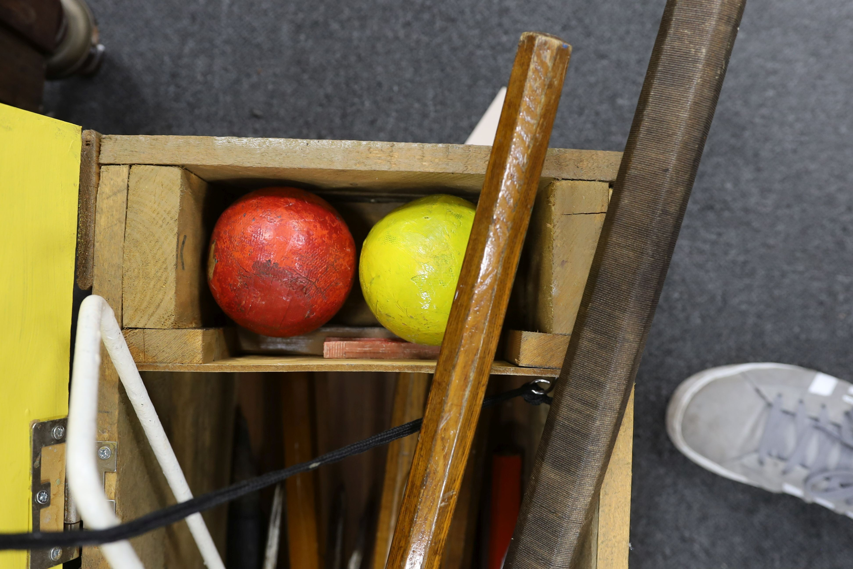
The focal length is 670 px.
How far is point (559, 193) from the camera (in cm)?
41.1
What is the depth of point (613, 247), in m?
0.379
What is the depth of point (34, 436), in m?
0.378
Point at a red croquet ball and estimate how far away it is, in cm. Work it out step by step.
Pixel: (281, 261)
Edge pixels: (275, 336), (286, 188)
Size in pixels = sqrt((286 - 275)**2 + (336 - 188)**2) = 148 px
Physical size ~ 9.3 cm
Distance = focal length * physical size / size in pixels = 670 * 9.3 / 148 = 42.1 cm
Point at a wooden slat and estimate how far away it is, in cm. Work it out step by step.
Pixel: (344, 160)
Edge pixels: (101, 152), (617, 169)
Size in pixels = sqrt((617 - 101)**2 + (169 - 152)**2) = 516 px
Physical size ~ 31.1 cm
Distance = focal length * physical size / size in pixels = 670 * 31.1 / 516 = 40.4 cm
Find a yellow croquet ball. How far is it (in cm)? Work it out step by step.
Pixel: (416, 265)
Edge pixels: (396, 334), (438, 194)
Size in pixels = sqrt((438 - 396)**2 + (334 - 194)**2) = 146 px
Physical size ~ 9.0 cm
Distance = focal length * physical size / size in pixels = 670 * 9.0 / 146 = 41.3 cm
